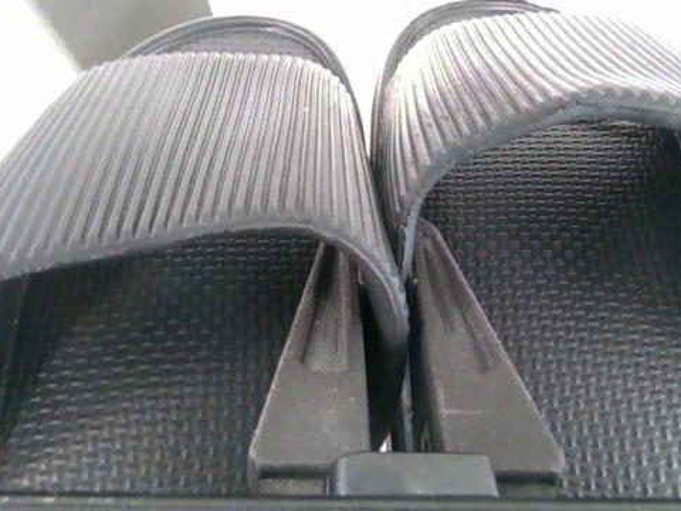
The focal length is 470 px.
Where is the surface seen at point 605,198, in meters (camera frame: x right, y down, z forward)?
(0.083, -0.018, 0.145)

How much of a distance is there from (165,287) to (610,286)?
13.1 centimetres

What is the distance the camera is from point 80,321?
0.422 feet

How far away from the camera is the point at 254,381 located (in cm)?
12.5

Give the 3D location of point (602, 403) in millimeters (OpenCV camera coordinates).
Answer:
(69, 39, 121)

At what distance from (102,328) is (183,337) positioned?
2.2 cm

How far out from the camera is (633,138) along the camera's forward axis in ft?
0.496

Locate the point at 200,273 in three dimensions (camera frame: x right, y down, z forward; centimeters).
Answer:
(-4.1, 0.5, 13.8)

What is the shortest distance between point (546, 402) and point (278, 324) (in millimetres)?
75

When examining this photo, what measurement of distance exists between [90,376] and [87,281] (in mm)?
28

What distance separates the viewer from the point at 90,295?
133mm

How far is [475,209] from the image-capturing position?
14.3 centimetres

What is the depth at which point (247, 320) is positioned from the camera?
0.134m

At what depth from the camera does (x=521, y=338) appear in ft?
0.427

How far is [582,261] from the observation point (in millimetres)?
139

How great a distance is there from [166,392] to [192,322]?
20 millimetres

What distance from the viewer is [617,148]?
0.151 m

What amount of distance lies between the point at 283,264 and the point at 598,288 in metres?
0.094
